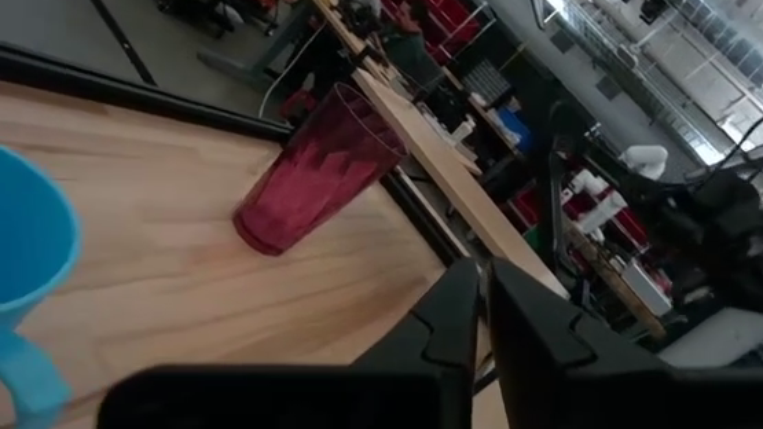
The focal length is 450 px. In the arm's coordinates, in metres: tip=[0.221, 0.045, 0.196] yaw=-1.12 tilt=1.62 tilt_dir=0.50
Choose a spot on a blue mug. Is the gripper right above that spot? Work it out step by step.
Blue mug: at (37, 219)
Where the gripper would land: below the image
Gap right in the image ≈ -0.108 m
Gap up in the image ≈ 0.068 m
Image right, in the arm's axes = (cos(yaw), sin(yaw)) = (cos(-1.12), sin(-1.12)) = (0.436, -0.900)
Image up, in the arm's axes = (-sin(yaw), cos(yaw)) = (0.900, 0.436)
Move = gap right * image right + gap up * image up = -0.108 * (0.436, -0.900) + 0.068 * (0.900, 0.436) = (0.014, 0.127) m
Target = tip + move = (0.221, 0.045) + (0.014, 0.127) = (0.235, 0.172) m
Length of the move = sqrt(0.014^2 + 0.127^2) = 0.128 m
Lined up (within 0.02 m)? 0.128 >= 0.02, so no
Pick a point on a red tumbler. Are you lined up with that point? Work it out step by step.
Red tumbler: at (347, 149)
Where the gripper would land: below the image
Gap right in the image ≈ -0.052 m
Gap up in the image ≈ 0.273 m
Image right, in the arm's axes = (cos(yaw), sin(yaw)) = (cos(-1.12), sin(-1.12)) = (0.436, -0.900)
Image up, in the arm's axes = (-sin(yaw), cos(yaw)) = (0.900, 0.436)
Move = gap right * image right + gap up * image up = -0.052 * (0.436, -0.900) + 0.273 * (0.900, 0.436) = (0.223, 0.166) m
Target = tip + move = (0.221, 0.045) + (0.223, 0.166) = (0.444, 0.211) m
Length of the move = sqrt(0.223^2 + 0.166^2) = 0.278 m
Lined up (within 0.02 m)? 0.278 >= 0.02, so no
